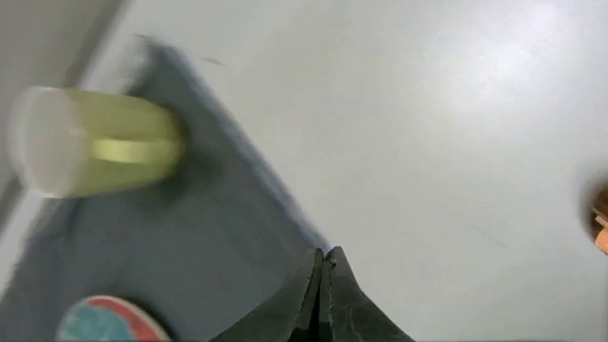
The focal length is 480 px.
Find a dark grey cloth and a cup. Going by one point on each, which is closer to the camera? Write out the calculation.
Dark grey cloth: pixel (200, 244), depth ≈ 43.4 cm
Cup: pixel (78, 143), depth ≈ 33.5 cm
Comparison: 33.5 < 43.4
Closer: cup
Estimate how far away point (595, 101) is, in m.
0.28
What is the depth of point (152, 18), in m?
0.44
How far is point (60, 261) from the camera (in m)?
0.54
